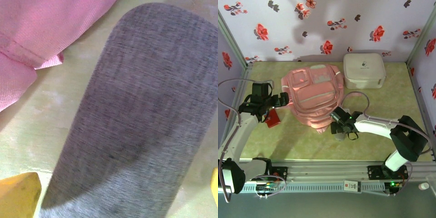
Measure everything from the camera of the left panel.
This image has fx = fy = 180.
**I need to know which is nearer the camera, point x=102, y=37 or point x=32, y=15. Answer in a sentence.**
Measured from the camera, the closer of point x=102, y=37 and point x=32, y=15 is point x=32, y=15.

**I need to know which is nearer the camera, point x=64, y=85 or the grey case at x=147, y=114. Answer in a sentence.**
Measured from the camera, the closer of point x=64, y=85 and the grey case at x=147, y=114 is the grey case at x=147, y=114.

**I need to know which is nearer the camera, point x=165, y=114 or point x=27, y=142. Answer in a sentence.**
Measured from the camera, the closer of point x=165, y=114 and point x=27, y=142 is point x=165, y=114.

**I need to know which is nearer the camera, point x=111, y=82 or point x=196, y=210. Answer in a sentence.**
Measured from the camera, the closer of point x=111, y=82 and point x=196, y=210 is point x=111, y=82.

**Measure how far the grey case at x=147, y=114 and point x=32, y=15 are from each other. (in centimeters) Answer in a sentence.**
The direct distance between the grey case at x=147, y=114 and point x=32, y=15 works out to 6.1 centimetres.

